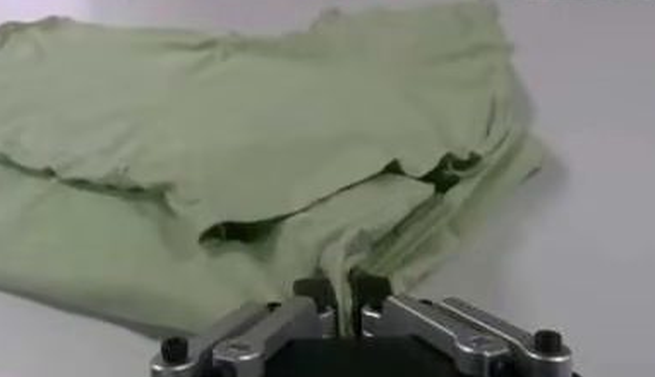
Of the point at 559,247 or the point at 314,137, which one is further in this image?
the point at 314,137

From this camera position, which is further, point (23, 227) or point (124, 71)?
point (124, 71)

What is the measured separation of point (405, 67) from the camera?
0.42 meters

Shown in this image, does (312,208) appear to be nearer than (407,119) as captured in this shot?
Yes

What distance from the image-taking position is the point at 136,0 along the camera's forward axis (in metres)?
0.67

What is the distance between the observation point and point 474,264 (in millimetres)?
266

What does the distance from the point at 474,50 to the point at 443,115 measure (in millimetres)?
104

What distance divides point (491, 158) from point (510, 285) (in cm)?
8.9

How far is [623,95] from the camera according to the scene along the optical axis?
0.37m

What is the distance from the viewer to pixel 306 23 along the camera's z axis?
541mm

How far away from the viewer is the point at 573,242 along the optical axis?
26.9 centimetres

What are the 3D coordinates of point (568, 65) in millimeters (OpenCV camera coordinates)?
(179, -91, 412)

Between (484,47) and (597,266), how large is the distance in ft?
0.76

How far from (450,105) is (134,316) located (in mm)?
232

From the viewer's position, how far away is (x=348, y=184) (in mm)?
304

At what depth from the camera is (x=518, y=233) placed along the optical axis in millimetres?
279

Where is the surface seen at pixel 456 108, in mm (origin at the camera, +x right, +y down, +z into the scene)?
(85, -52, 365)

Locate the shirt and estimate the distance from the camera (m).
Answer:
[168,149], 0.359 m
